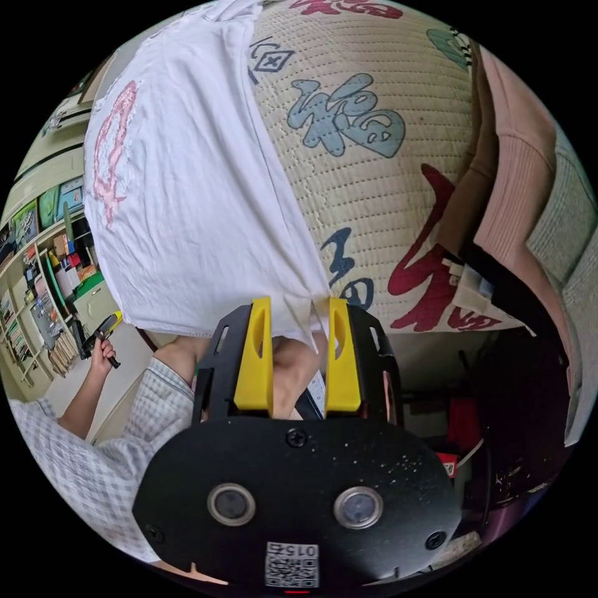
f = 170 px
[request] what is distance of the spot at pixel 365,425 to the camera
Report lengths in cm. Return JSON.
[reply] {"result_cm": 4.7}
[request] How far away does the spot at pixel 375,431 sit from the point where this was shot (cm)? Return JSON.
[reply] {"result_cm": 4.5}
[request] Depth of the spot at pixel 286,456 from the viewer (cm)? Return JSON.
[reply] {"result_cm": 4.0}
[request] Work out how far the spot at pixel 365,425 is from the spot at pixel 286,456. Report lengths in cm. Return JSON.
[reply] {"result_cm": 2.7}
